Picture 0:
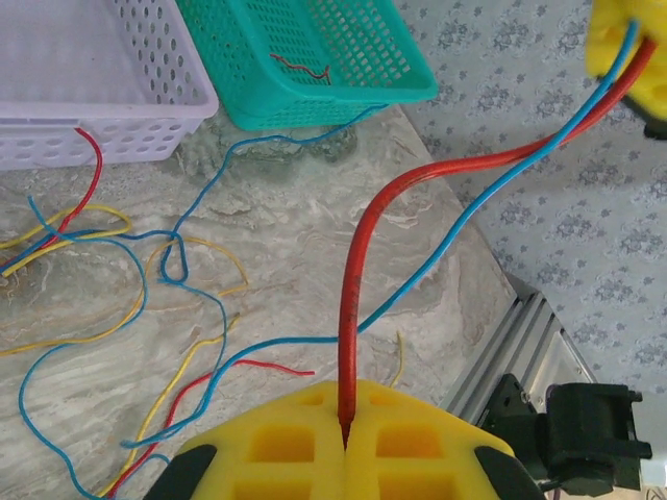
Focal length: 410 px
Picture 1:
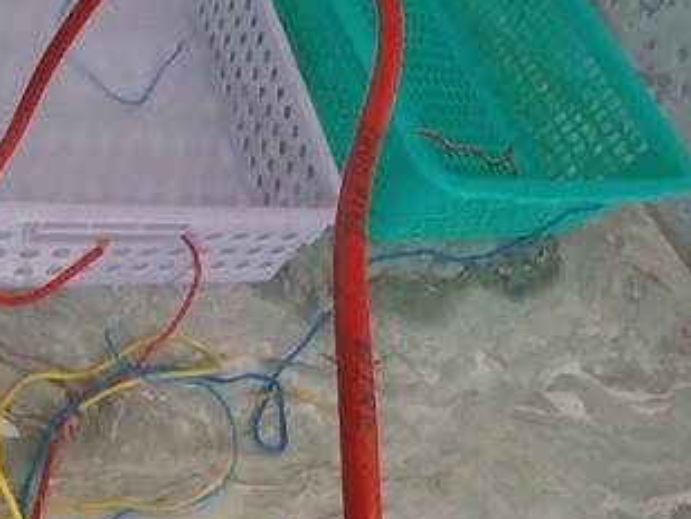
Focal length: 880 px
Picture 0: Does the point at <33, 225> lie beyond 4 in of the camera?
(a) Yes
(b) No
(a)
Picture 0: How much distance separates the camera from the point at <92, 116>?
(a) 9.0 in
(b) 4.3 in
(a)
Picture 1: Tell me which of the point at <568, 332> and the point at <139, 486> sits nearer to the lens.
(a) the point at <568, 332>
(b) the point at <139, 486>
(b)
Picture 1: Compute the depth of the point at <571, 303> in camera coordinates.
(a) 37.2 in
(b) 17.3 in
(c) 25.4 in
(c)
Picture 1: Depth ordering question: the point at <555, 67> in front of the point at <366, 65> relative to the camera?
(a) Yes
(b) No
(b)
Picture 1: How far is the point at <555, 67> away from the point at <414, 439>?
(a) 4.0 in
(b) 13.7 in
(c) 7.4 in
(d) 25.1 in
(b)
